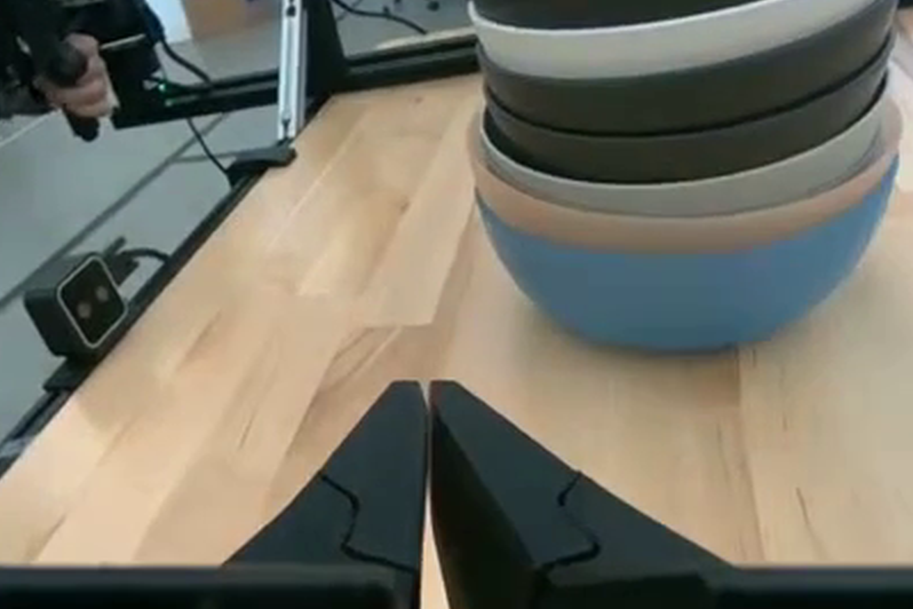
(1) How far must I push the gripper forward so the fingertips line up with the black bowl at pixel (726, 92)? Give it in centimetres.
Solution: 15.2
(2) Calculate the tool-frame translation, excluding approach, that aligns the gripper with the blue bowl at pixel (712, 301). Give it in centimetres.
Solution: right: 12.1 / down: 4.9
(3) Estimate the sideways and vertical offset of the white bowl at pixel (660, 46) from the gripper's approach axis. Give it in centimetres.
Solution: right: 8.4 / up: 4.3
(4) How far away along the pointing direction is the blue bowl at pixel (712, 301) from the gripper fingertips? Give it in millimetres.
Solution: 165
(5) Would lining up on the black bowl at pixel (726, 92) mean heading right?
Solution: Yes.
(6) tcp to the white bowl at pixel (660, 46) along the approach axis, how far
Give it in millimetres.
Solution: 152
